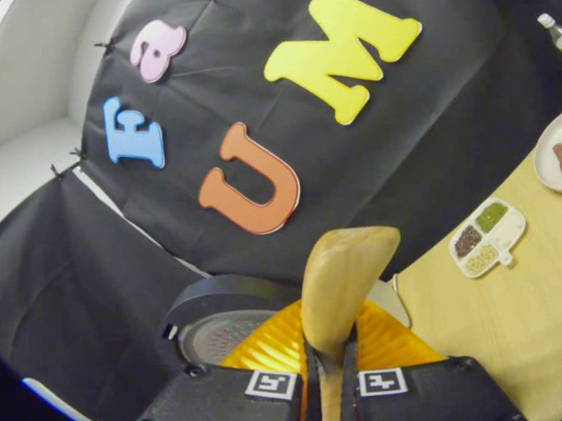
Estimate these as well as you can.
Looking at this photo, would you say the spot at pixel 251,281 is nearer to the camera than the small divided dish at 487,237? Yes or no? Yes.
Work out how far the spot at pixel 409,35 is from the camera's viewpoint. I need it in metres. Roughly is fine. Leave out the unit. 0.43
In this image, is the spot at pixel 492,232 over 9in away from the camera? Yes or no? Yes.
